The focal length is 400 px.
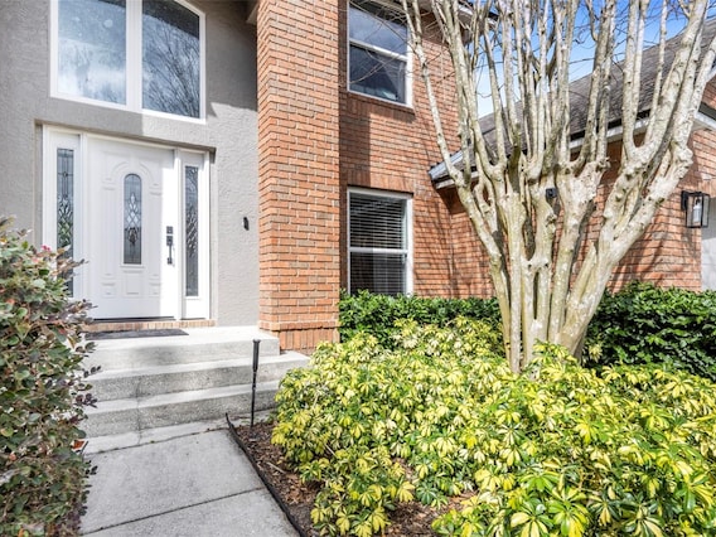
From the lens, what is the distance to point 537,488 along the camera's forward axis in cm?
136

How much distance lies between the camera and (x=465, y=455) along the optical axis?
7.60 ft

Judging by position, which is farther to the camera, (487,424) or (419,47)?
(419,47)

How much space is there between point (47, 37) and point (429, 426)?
5.61 m

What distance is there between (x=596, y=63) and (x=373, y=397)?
3.48 m

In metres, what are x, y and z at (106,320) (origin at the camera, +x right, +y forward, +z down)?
(-2.97, 4.69, 0.62)

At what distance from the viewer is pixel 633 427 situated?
5.74 feet

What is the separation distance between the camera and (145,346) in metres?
3.78

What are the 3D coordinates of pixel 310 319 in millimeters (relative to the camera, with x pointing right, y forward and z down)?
(-567, 4791, 609)

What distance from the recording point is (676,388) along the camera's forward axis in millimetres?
2426

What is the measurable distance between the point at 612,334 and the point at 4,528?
15.8 feet

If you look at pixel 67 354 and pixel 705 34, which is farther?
pixel 705 34

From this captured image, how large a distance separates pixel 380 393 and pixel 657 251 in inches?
162

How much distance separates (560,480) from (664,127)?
10.9 ft

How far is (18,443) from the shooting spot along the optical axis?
1.31 metres

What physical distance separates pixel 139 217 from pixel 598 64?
5.15 metres

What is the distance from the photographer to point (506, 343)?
389 centimetres

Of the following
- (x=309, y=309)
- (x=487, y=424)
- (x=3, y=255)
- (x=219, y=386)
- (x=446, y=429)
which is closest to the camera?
(x=3, y=255)

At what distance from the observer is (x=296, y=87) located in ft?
15.8

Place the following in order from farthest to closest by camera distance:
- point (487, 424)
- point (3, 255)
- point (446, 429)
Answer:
1. point (446, 429)
2. point (487, 424)
3. point (3, 255)

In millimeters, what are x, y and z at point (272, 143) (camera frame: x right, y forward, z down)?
(-988, 4642, -1453)

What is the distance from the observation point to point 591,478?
1.69m
